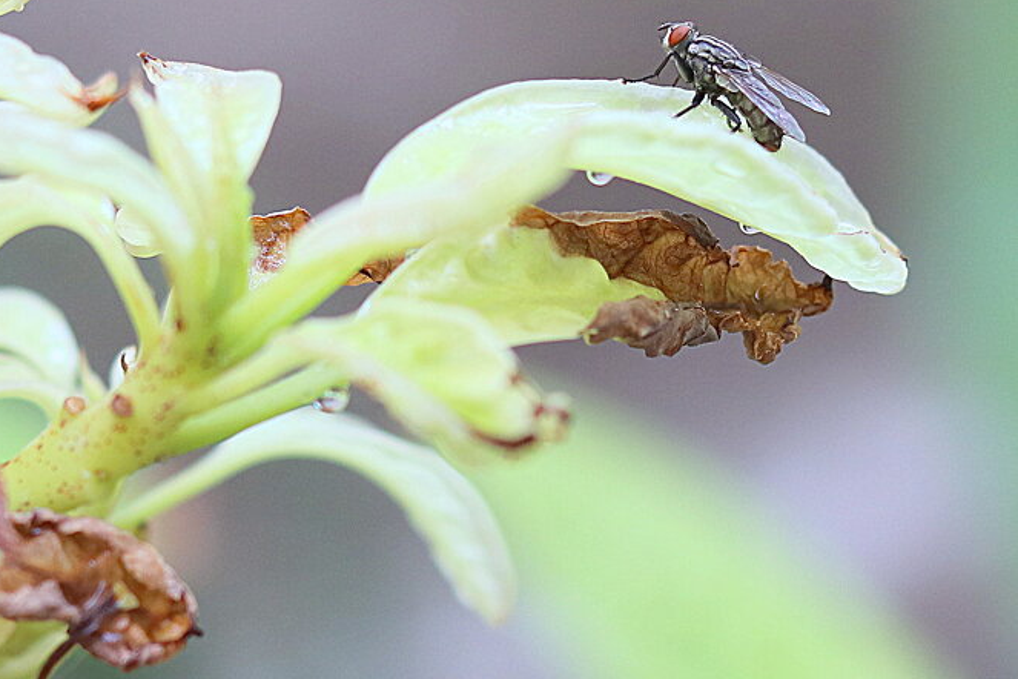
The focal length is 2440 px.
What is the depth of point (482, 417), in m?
0.093
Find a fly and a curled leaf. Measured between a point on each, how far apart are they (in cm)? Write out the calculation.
Fly: at (733, 85), depth ≈ 11.3 cm
Curled leaf: at (687, 280), depth ≈ 10.6 cm
Gap across the image ≈ 1.0 cm
Depth gap = 11.3 − 10.6 = 0.7 cm
Distance = √(gap across the image² + depth gap²) = √(1.0² + 0.7²) = 1.2 cm
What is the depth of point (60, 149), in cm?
9.5
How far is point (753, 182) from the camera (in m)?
0.103
